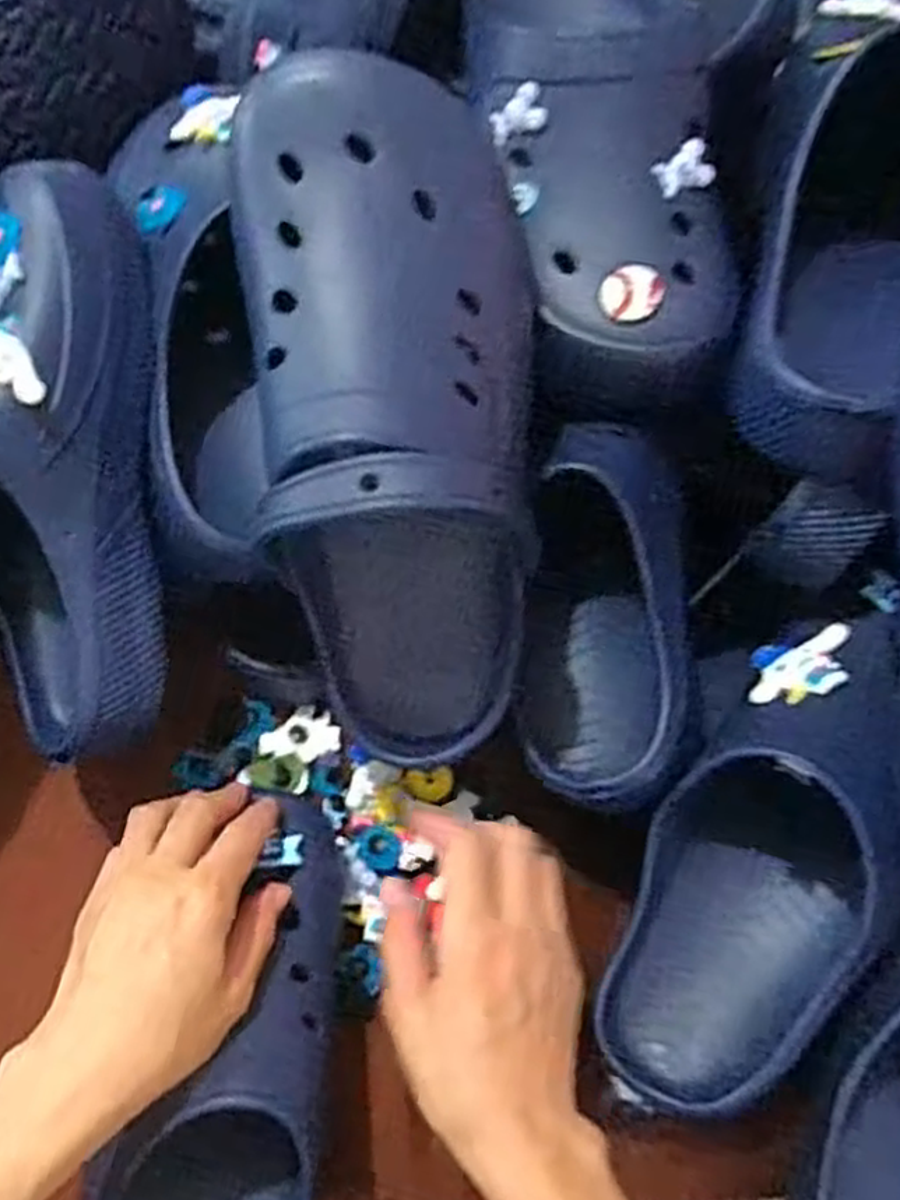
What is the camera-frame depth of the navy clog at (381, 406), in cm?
40.8
